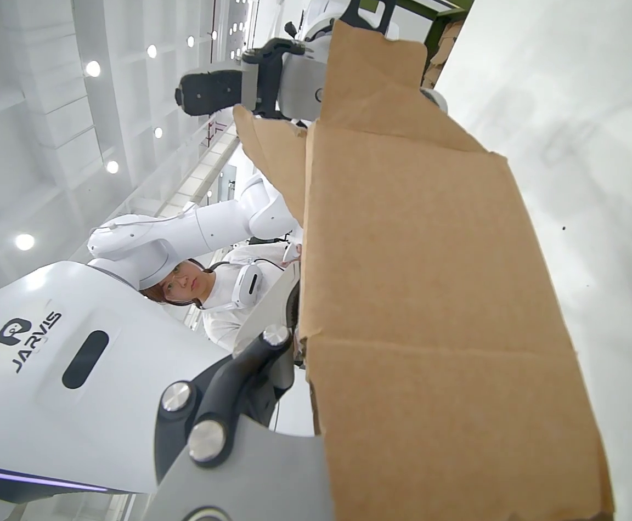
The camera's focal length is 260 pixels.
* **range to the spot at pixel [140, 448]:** 297 mm
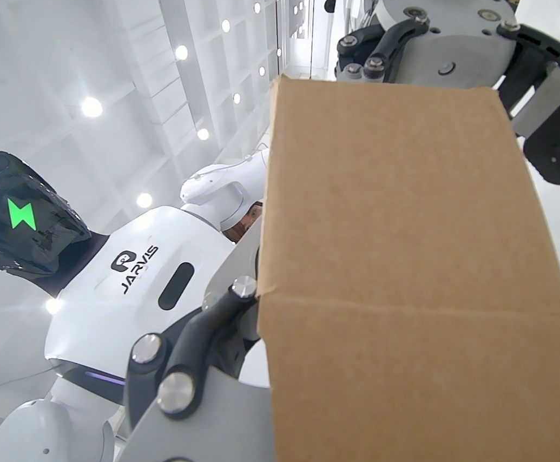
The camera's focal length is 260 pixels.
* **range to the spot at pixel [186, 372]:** 62 mm
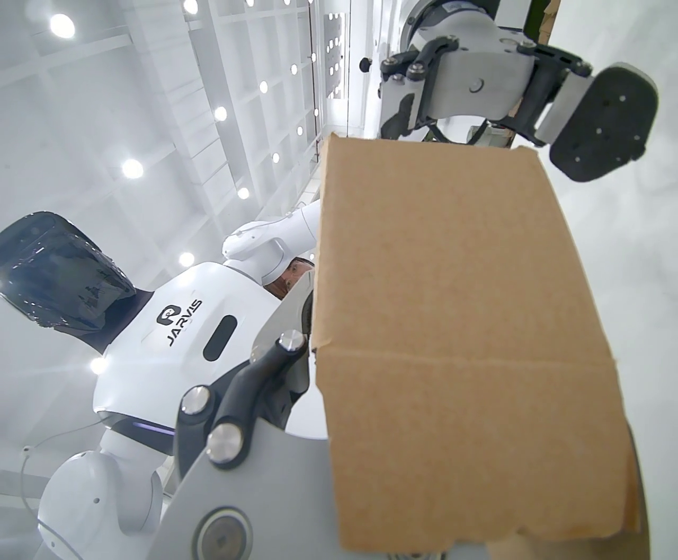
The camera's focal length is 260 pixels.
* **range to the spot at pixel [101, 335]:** 412 mm
